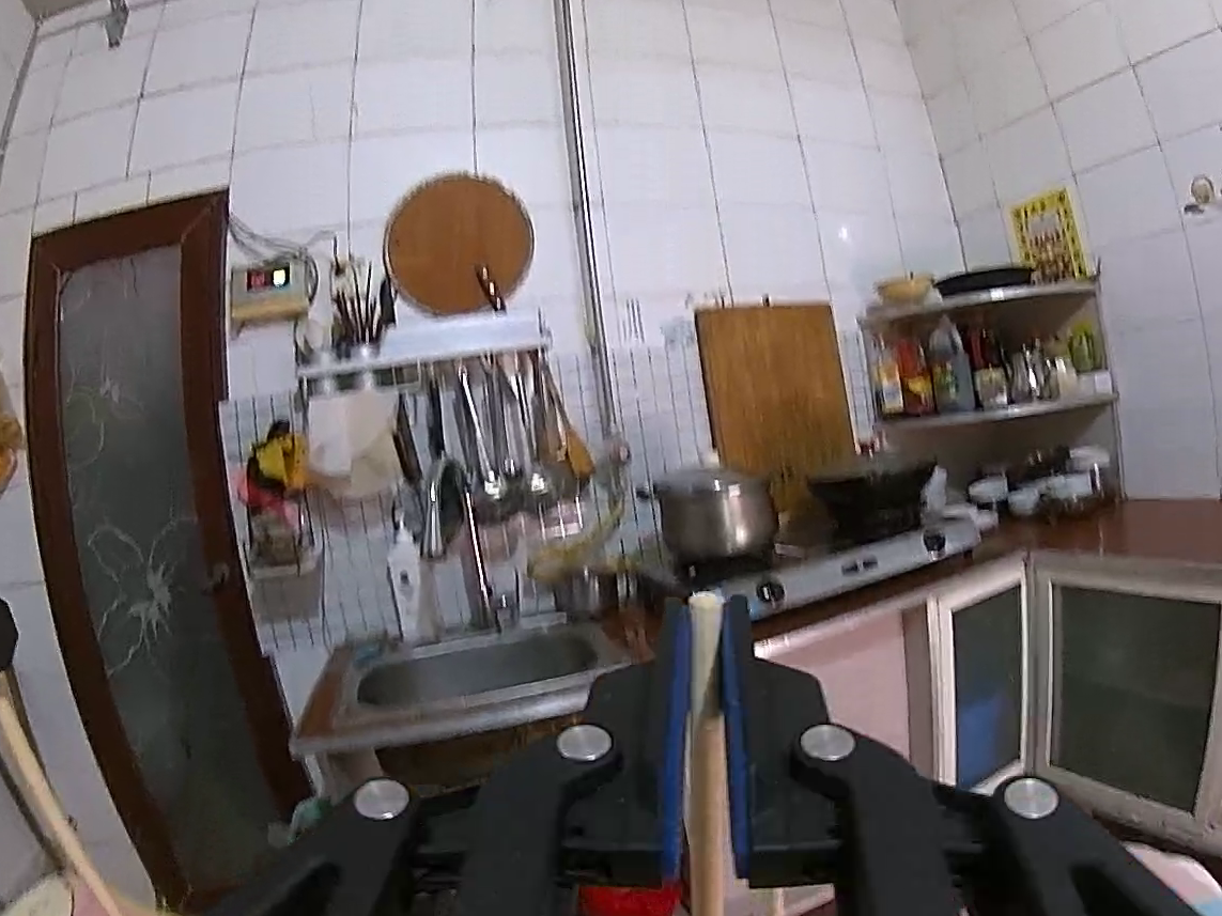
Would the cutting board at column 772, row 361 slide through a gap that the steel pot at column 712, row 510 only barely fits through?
no

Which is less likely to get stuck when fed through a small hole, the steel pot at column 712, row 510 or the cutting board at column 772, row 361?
the steel pot

